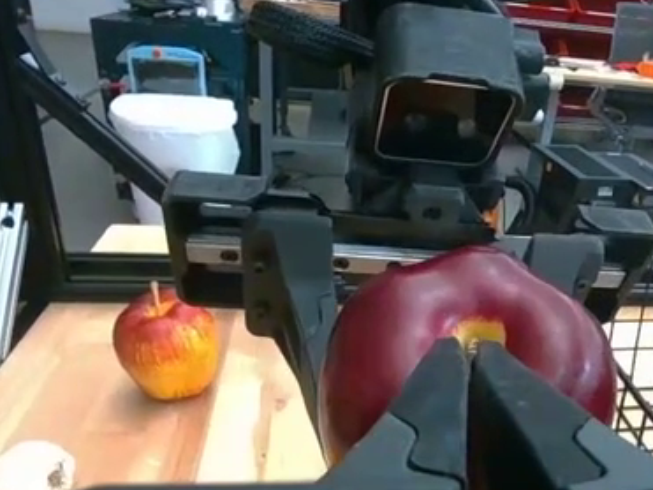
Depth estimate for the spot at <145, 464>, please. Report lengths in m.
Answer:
0.426 m
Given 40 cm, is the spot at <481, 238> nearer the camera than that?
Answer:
yes
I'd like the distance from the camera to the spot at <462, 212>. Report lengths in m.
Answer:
0.214 m
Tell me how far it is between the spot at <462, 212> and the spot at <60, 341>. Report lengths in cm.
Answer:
46.3 cm
